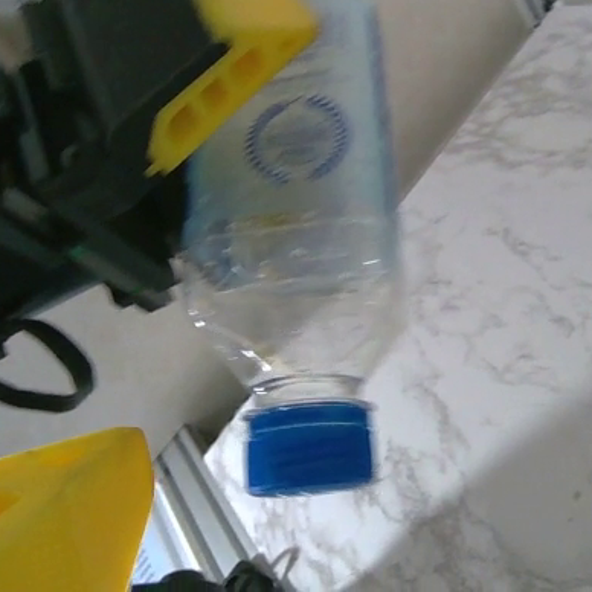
Query: Is the blue cap at column 310, row 447 too wide for a parallel gripper with a 0.01 m stroke?
Result: Yes
Query: Work out the camera-relative left/right, up/down and forward/back move that takes the blue cap at column 310, row 447 to the spot where the blue-capped bottle at column 293, row 275 is.
Result: 0.005 m to the left, then 0.040 m up, then 0.008 m forward
